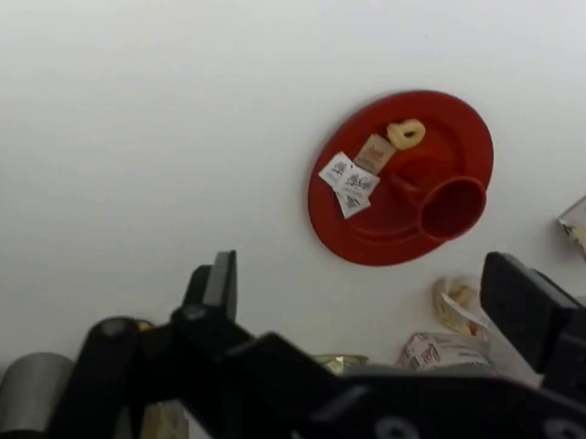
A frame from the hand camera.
Of the two, the spot at pixel (542, 163) and the spot at pixel (41, 154), which is closest to the camera? Answer in a sentence.
Comparing the spot at pixel (542, 163) with the spot at pixel (41, 154), the nearer to the camera is the spot at pixel (41, 154).
What's the z-distance of the cup @ (452, 210) from the camera? I need it in cm. Tell me briefly.
The cup @ (452, 210) appears at a camera distance of 61.4 cm.
Find the distance between the cup @ (452, 210) and the spot at pixel (580, 149). I need it in cm. Answer in a sentence.
The direct distance between the cup @ (452, 210) and the spot at pixel (580, 149) works out to 22.2 cm.
Judging by depth only, is the spot at pixel (91, 74) nearer to the viewer than the spot at pixel (448, 188)?
yes
What's the camera's distance to the spot at pixel (185, 99)? I need it in cm. Answer in a sentence.
The estimated depth of the spot at pixel (185, 99) from the camera is 50.1 cm.
